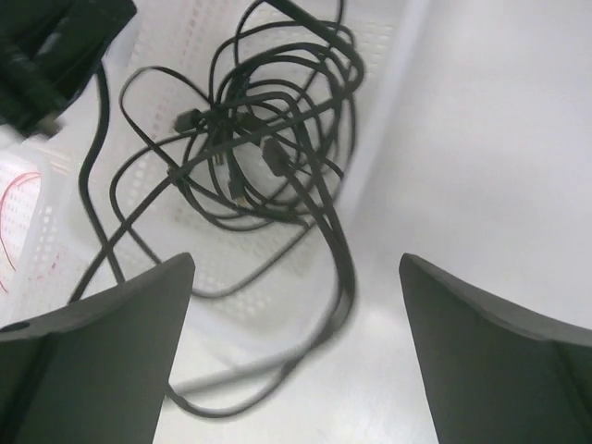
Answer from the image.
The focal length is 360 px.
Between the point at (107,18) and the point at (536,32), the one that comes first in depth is the point at (107,18).
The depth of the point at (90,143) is 13 inches.
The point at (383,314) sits 13 inches from the camera.
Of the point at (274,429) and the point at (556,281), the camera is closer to the point at (556,281).
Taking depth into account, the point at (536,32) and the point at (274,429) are 17 inches apart.
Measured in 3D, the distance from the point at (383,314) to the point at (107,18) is 11 inches.
